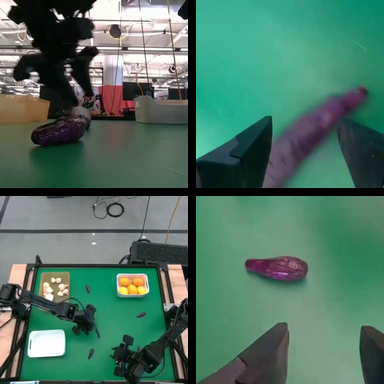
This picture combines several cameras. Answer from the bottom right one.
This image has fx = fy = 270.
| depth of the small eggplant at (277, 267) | 24.9 cm. |
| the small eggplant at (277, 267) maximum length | 5.9 cm. |
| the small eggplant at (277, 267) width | 2.2 cm. |
